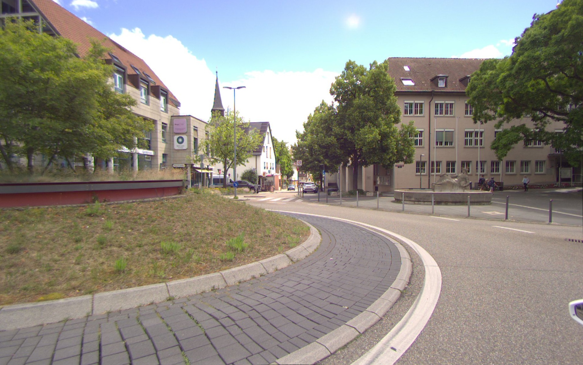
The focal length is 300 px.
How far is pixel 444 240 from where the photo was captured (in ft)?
25.4

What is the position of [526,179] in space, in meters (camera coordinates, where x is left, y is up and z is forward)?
(-23.92, 0.56, 30.75)

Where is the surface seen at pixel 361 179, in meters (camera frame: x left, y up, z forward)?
(-8.35, 0.58, 36.80)

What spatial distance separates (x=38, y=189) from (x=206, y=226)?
297 centimetres

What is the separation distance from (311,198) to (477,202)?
36.9 ft

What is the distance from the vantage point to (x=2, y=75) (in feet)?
16.9

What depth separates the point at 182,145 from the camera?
1381 inches

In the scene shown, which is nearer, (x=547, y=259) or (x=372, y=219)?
(x=547, y=259)

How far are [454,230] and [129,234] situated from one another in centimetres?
902

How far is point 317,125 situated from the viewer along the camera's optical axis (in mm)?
27324

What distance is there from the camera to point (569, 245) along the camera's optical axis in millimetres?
7396

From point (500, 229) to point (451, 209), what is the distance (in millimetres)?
5764

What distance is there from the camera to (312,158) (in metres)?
47.9

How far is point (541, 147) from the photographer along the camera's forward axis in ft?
123

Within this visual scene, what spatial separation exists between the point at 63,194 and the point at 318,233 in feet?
18.8

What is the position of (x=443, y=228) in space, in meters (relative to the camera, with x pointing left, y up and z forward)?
(-4.91, -1.39, 9.81)

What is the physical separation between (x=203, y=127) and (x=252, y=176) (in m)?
14.9

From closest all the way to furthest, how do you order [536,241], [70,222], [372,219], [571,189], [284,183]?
[70,222]
[536,241]
[372,219]
[571,189]
[284,183]

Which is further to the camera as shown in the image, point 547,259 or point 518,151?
point 518,151

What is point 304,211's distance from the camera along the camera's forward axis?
1374 centimetres

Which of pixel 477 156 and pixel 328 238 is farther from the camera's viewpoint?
pixel 477 156

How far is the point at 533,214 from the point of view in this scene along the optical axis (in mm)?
13842

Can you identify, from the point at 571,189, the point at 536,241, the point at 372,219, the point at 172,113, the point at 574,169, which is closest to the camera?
the point at 536,241
